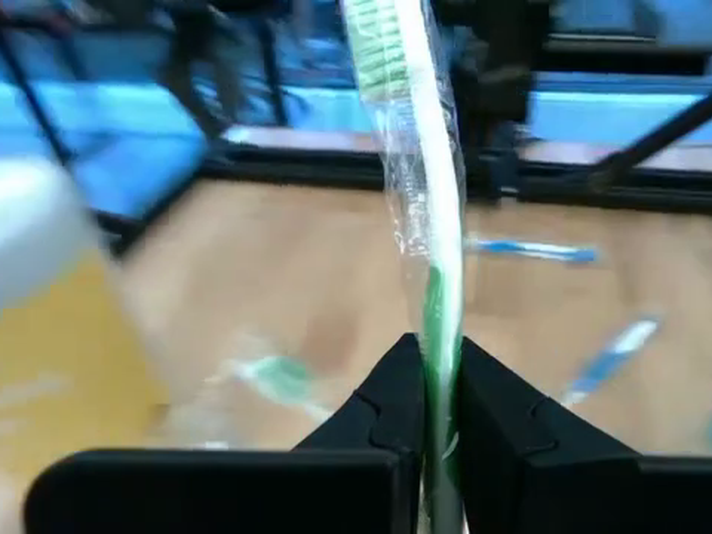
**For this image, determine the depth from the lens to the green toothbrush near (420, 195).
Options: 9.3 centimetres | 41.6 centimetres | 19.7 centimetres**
9.3 centimetres

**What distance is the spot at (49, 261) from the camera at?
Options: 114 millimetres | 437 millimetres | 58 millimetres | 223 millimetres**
223 millimetres

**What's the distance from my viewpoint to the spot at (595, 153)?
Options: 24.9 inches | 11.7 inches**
24.9 inches

